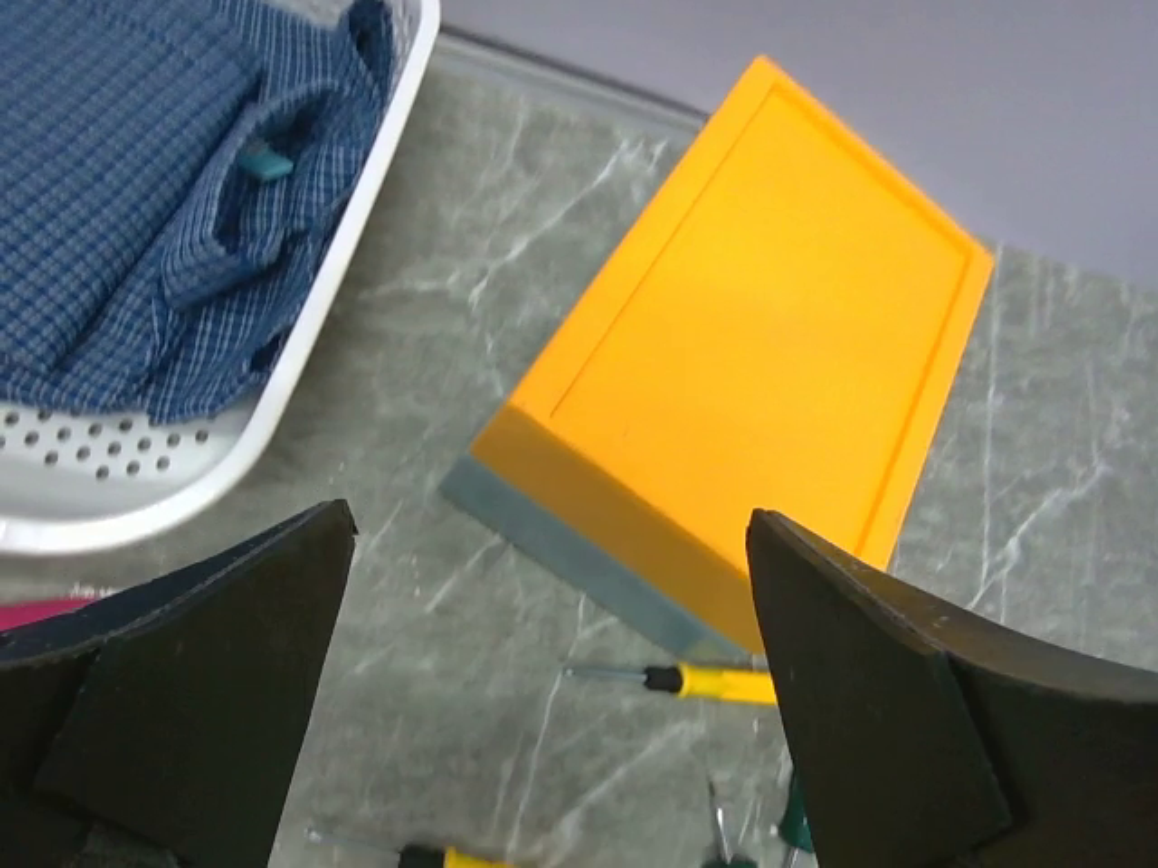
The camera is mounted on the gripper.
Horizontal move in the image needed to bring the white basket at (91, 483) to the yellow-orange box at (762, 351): right.
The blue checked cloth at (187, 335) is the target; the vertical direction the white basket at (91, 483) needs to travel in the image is up.
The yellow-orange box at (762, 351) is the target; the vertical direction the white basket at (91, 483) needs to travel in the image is up.
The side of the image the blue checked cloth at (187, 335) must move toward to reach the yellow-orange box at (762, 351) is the right.
